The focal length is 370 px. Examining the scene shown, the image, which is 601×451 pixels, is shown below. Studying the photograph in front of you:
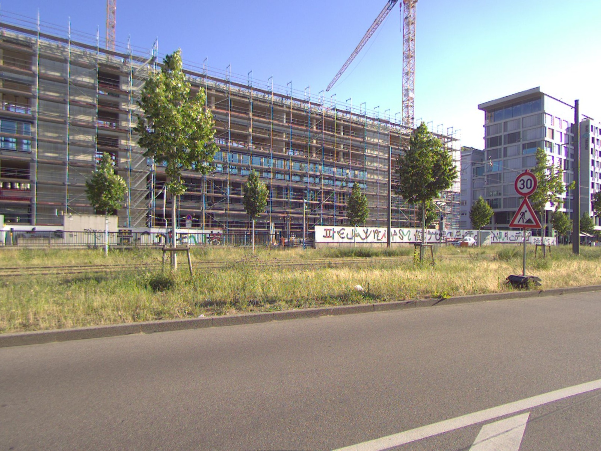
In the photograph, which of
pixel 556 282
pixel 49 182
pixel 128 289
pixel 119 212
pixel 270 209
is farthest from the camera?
pixel 270 209

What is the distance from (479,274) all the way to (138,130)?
32.8 feet

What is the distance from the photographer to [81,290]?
26.3 ft

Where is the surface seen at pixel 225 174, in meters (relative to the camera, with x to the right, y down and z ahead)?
(-9.79, -6.46, 48.09)

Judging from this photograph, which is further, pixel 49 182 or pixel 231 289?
pixel 49 182

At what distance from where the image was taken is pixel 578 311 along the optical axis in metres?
7.08

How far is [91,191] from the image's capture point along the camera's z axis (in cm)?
2164

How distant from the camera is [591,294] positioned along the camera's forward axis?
909cm

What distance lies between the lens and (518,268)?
12601 millimetres

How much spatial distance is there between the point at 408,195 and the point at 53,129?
37.9m

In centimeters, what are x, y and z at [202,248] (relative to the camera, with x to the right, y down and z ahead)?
(-640, 148, 2399)

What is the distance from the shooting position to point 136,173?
1649 inches

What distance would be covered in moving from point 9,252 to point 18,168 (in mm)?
29680

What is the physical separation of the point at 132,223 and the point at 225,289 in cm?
3787

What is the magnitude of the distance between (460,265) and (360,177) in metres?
47.2

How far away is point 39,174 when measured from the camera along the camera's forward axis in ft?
120

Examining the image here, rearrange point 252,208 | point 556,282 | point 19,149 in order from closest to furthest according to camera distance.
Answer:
point 556,282 < point 252,208 < point 19,149

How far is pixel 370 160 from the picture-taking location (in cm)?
6316

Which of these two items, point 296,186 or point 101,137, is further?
point 296,186

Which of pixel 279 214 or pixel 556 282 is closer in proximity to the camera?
pixel 556 282

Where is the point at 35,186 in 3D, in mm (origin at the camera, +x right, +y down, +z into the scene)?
(-26649, -3726, 36349)

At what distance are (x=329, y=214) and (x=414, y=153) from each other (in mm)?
42245

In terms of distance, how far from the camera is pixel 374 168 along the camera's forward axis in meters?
63.7
